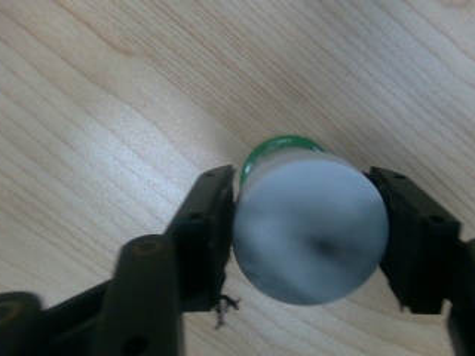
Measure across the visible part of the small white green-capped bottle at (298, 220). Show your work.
Actual size ~ 4.0 cm
Edge pixels: (234, 211), (387, 233)
Size in the image = sqrt((387 - 234)**2 + (233 - 211)**2) = 155 px
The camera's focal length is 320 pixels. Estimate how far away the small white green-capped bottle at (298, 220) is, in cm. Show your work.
Distance from the camera = focal length * actual size / size in the image = 320 * 4.0 / 155 = 8.3 cm
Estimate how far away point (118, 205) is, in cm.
13.0
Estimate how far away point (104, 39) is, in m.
0.11
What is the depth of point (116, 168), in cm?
12.6
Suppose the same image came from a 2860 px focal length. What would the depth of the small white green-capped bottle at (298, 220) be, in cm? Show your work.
Distance from the camera = focal length * actual size / size in the image = 2860 * 4.0 / 155 = 73.8 cm
